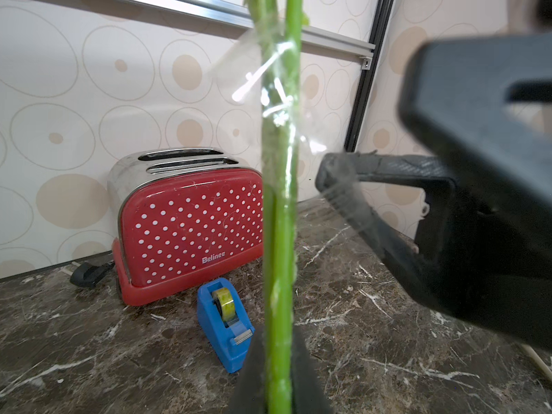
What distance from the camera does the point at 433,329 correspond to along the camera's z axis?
403 millimetres

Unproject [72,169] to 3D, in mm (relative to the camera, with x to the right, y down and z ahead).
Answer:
(-370, -63, 418)

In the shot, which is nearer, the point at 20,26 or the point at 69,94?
the point at 20,26

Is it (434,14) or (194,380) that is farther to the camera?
(434,14)

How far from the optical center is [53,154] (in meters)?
0.395

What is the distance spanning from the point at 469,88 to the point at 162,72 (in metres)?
0.518

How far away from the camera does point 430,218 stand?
4.41 inches

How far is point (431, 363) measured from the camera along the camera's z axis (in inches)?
13.81

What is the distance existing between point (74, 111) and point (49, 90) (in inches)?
1.50

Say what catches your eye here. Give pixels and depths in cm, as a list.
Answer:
- toaster (187, 226): 35.9 cm
- tape dispenser (225, 323): 33.0 cm

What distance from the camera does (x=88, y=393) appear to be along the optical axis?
27.3 centimetres

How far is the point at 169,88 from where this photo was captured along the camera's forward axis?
455 millimetres

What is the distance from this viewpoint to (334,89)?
69.6cm

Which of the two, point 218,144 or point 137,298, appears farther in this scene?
point 218,144

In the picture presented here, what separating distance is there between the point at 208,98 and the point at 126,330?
0.432 metres

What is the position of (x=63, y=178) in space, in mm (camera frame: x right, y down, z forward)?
(-383, -48, 416)

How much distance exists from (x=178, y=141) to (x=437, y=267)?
1.708 feet

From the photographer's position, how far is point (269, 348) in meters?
0.062
